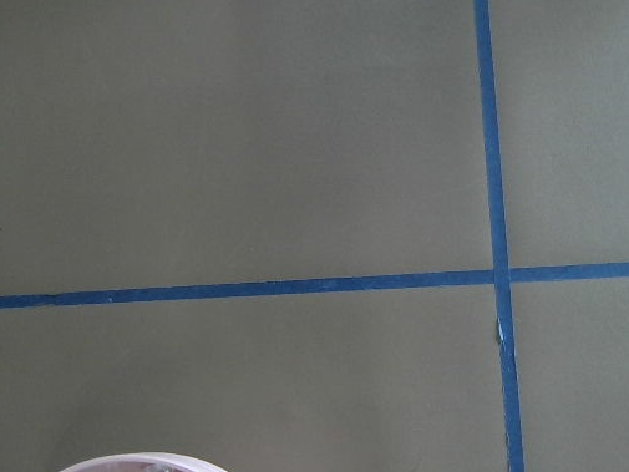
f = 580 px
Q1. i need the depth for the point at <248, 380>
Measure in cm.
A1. Maybe 41.8 centimetres.

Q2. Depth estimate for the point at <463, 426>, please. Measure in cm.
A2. That's 39.1 centimetres.

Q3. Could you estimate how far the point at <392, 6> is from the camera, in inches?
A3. Estimated at 17.1 inches.

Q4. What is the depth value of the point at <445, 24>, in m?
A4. 0.426 metres.

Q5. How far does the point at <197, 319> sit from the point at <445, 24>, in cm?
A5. Around 28.6 centimetres.

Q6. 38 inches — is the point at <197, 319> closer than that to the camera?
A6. yes

